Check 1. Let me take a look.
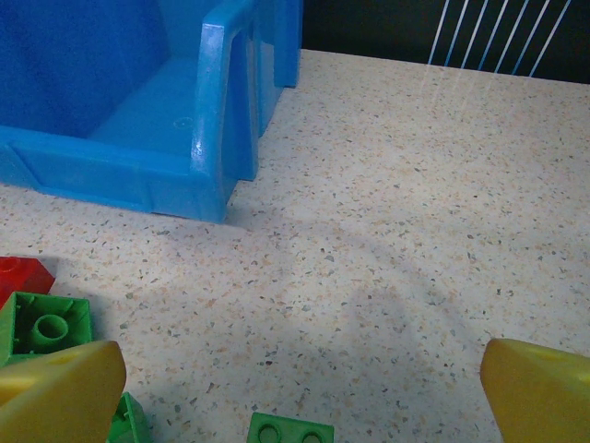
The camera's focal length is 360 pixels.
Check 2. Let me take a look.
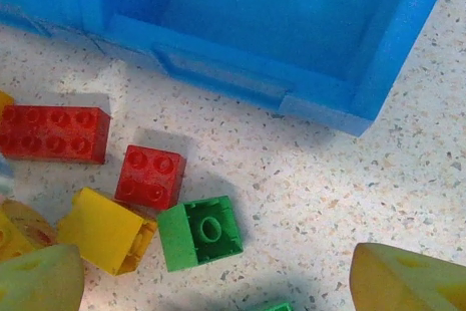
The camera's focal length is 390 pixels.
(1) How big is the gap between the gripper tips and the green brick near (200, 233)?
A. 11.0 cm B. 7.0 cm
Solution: A.
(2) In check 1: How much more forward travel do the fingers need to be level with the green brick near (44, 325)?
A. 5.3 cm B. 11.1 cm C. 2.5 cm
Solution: A.
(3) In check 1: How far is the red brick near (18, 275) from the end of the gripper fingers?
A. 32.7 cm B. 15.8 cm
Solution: B.
